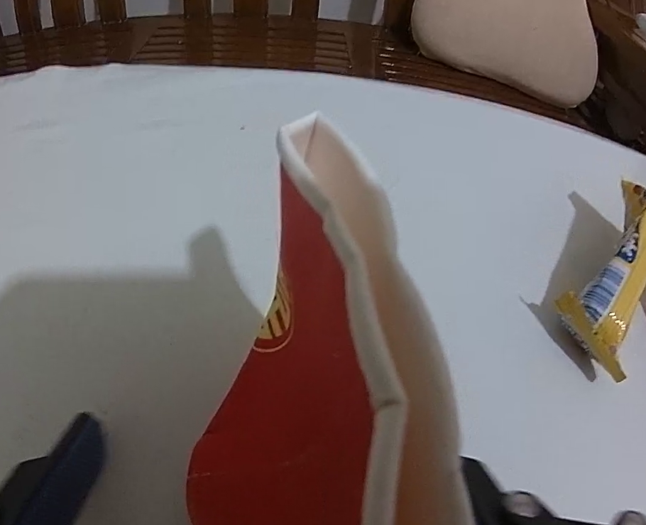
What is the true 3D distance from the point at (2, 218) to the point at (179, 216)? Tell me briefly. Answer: It comes to 8.2 cm.
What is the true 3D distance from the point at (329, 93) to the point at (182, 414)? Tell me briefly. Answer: It comes to 19.3 cm.
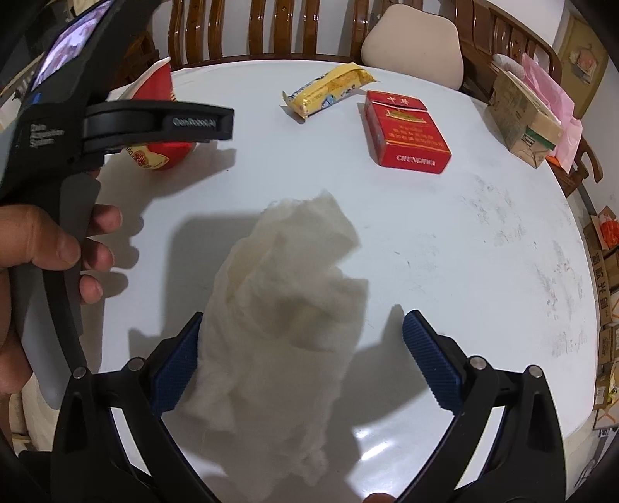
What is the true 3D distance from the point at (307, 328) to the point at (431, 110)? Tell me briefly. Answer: It comes to 26.4 cm.
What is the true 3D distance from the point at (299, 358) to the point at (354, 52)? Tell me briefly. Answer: It comes to 113.0 cm.
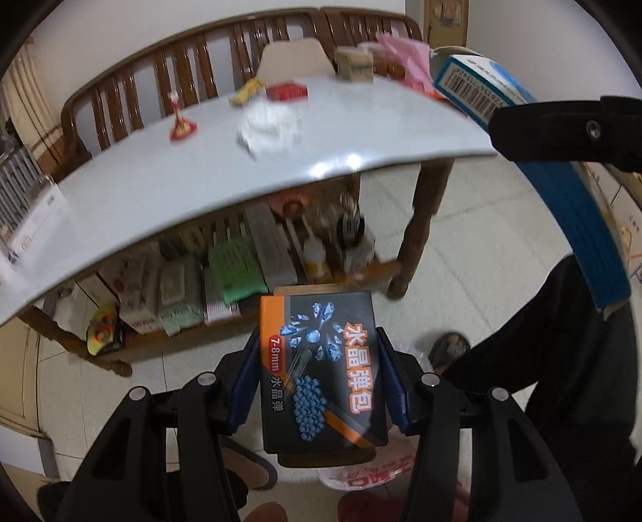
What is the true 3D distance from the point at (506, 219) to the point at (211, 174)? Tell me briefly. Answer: It comes to 119.2 cm.
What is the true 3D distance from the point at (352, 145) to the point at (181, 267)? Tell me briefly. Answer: It comes to 45.8 cm.
